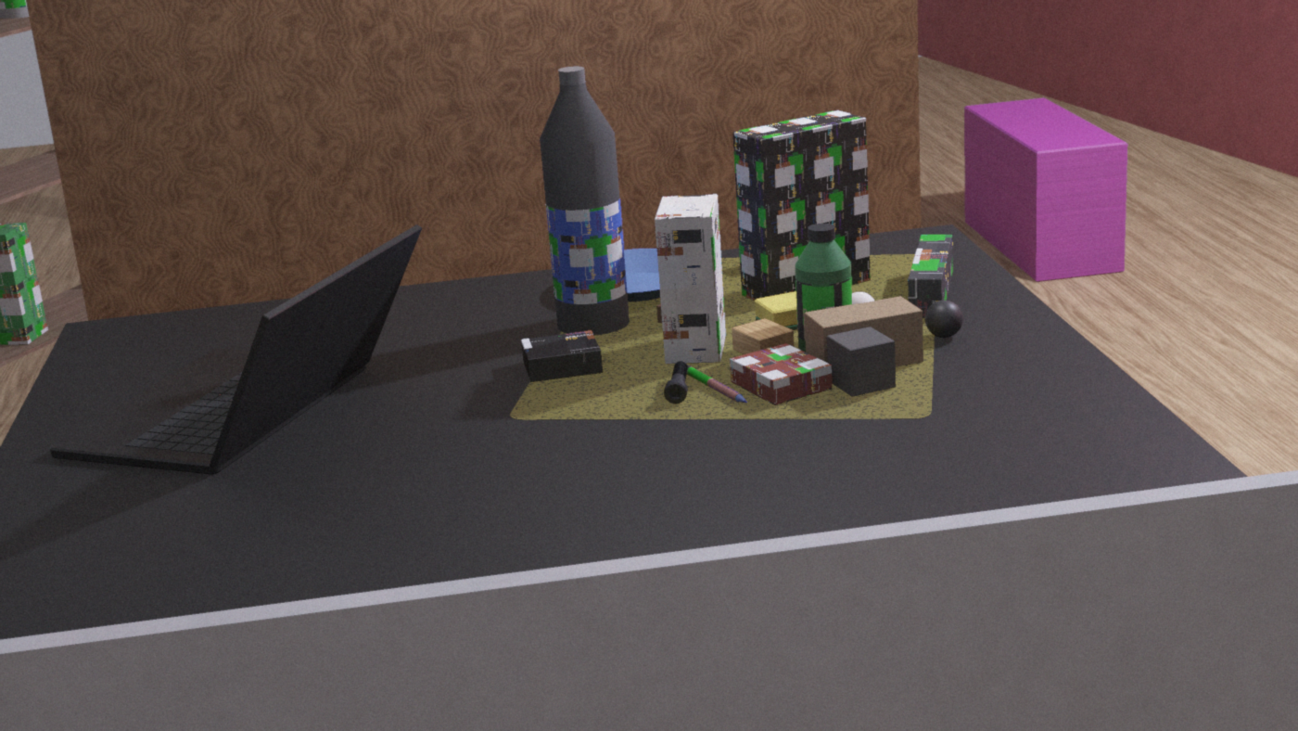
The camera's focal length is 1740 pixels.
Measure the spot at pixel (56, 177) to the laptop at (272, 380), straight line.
About 1.07 metres
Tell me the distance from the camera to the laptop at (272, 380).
About 1.76 metres
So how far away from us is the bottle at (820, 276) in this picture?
About 1.92 metres
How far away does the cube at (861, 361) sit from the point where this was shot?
About 1.82 metres
